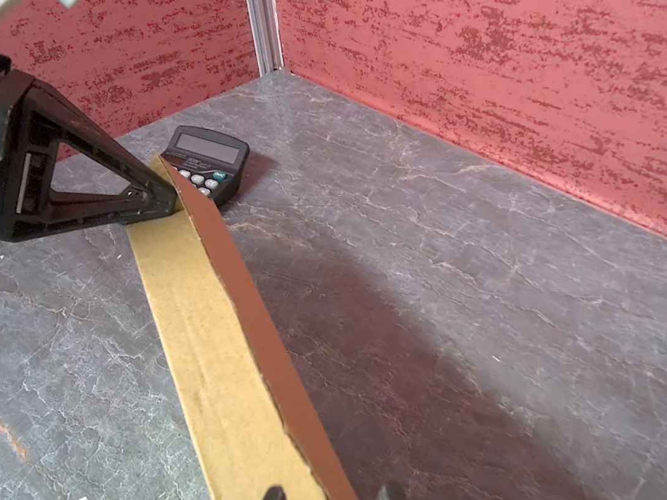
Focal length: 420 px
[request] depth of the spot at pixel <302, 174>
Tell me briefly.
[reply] I'd say 51.9 cm.
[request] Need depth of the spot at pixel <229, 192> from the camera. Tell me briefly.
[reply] Maybe 48.2 cm.
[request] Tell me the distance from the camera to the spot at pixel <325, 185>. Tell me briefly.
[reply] The depth is 49.8 cm.
